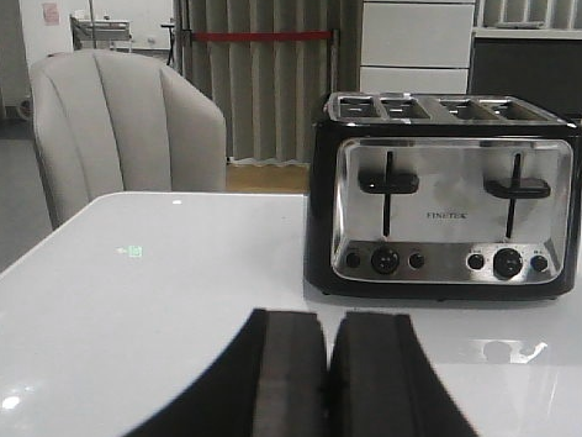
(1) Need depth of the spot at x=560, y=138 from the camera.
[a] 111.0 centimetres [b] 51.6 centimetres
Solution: [b]
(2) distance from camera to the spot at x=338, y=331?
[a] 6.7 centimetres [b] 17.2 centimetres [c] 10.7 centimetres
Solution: [c]
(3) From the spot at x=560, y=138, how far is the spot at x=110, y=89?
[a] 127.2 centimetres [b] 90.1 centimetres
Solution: [a]
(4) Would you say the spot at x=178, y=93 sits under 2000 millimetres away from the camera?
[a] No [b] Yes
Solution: [b]
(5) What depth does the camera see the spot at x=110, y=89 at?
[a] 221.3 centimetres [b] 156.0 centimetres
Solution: [b]
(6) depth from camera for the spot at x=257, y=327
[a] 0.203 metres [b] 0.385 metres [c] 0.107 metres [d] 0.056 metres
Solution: [c]
